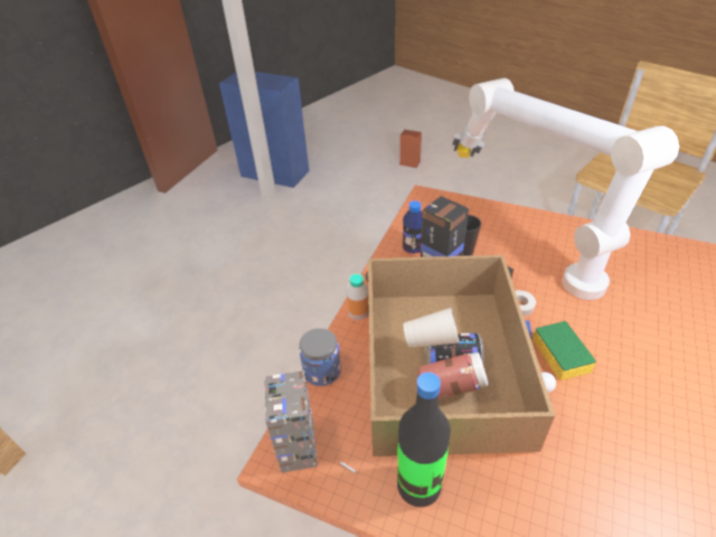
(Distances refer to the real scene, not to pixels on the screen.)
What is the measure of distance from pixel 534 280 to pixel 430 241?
0.960ft

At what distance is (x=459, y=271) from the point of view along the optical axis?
1.131 metres

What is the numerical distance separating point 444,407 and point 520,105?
27.38 inches

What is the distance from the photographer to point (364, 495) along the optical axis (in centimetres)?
85.2

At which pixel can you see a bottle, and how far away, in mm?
[357, 298], 1096 mm

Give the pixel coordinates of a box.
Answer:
(443, 228)

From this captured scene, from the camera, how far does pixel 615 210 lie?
1.002 meters

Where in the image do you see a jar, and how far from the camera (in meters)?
[320, 357], 0.954 meters

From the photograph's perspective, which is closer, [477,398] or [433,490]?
[433,490]

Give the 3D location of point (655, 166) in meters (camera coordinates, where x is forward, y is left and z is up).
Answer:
(0.910, -0.544, 0.187)

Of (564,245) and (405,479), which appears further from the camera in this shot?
(564,245)

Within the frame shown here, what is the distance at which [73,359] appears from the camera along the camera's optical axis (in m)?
2.165

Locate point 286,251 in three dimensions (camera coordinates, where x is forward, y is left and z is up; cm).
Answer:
(263.6, 36.8, 9.0)

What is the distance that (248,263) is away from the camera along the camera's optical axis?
8.453 feet

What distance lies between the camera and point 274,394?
2.654 ft

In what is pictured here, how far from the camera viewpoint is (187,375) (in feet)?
6.820

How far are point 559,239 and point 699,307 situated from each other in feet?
1.153

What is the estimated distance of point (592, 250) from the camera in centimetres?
107.2

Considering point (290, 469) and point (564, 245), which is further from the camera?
point (564, 245)

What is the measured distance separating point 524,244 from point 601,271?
231 mm
